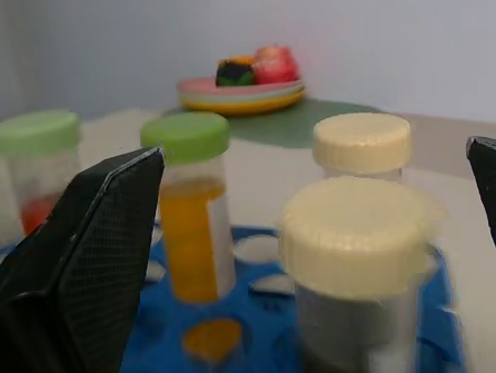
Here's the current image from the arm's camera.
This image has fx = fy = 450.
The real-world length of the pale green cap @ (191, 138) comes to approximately 3.2 cm.
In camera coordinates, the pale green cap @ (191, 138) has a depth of 15.8 cm.
